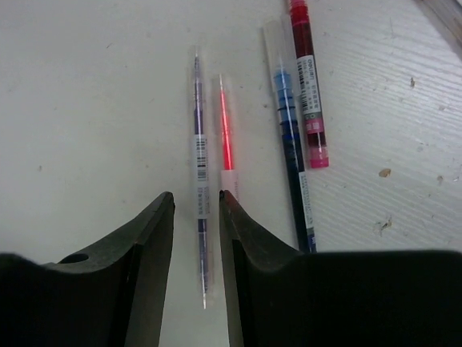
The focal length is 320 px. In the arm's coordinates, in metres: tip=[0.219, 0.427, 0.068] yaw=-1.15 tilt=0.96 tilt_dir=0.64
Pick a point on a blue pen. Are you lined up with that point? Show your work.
Blue pen: at (199, 143)
Going straight down, the gripper lands at: (218, 192)
Error right in the picture ≈ -0.010 m
Error up in the picture ≈ 0.030 m
Picture right, in the arm's axes = (cos(yaw), sin(yaw)) = (cos(-1.15), sin(-1.15)) = (0.408, -0.913)
Picture up, in the arm's axes = (-sin(yaw), cos(yaw)) = (0.913, 0.408)
Move = error right × picture right + error up × picture up = -0.010 × (0.408, -0.913) + 0.030 × (0.913, 0.408) = (0.023, 0.021) m
New position = tip + move = (0.219, 0.427) + (0.023, 0.021) = (0.242, 0.448) m
Distance to move = √(0.023² + 0.021²) = 0.031 m
Lined up (within 0.02 m)? 0.031 ≥ 0.02, so no
